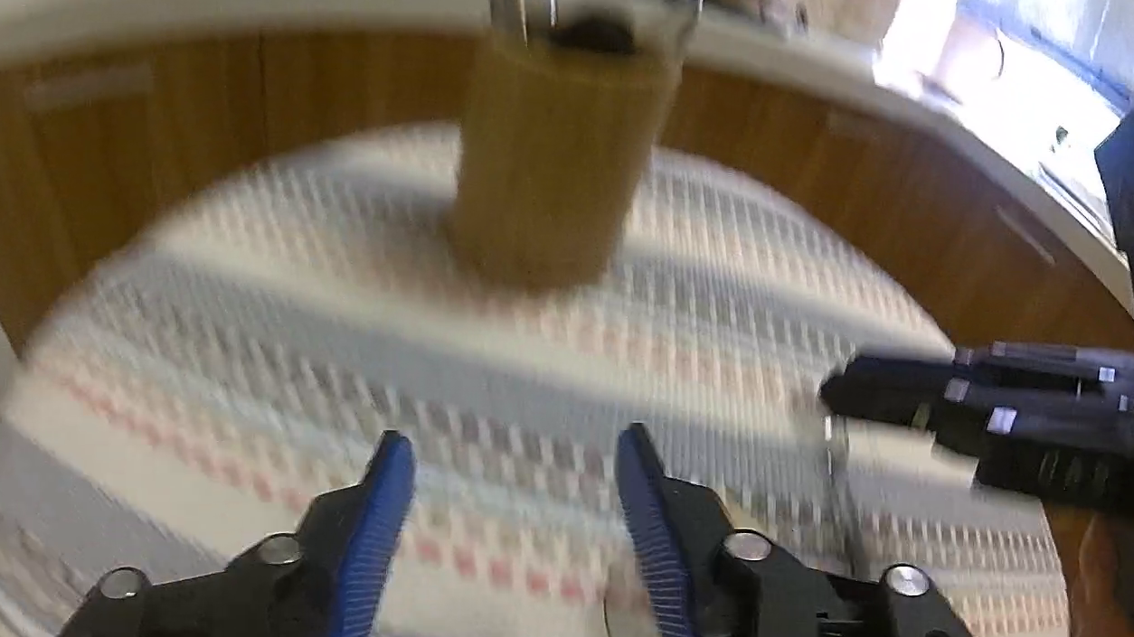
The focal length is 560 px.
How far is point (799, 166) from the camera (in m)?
0.75
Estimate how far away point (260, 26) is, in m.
0.41
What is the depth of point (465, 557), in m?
0.18
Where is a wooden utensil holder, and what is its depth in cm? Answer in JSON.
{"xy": [560, 129], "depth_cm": 22.3}
